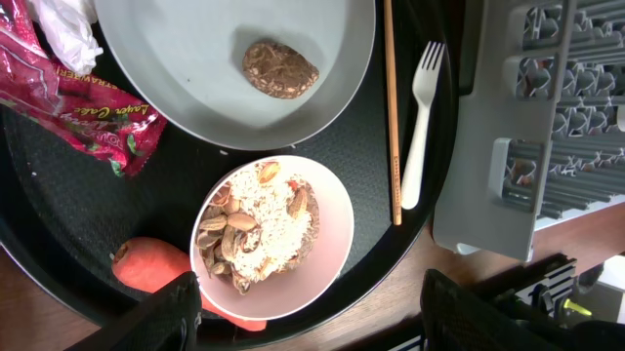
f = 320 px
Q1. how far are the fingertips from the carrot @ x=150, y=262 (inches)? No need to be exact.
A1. 6 in

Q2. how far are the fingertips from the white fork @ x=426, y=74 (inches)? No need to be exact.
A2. 10 in

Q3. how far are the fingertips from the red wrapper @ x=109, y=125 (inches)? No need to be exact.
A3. 6 in

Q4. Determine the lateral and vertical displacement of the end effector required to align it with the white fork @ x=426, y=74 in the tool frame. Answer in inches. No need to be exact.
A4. right by 4 in, up by 1 in

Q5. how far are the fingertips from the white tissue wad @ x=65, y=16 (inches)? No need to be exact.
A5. 7 in

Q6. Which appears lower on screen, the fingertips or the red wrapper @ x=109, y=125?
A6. the fingertips

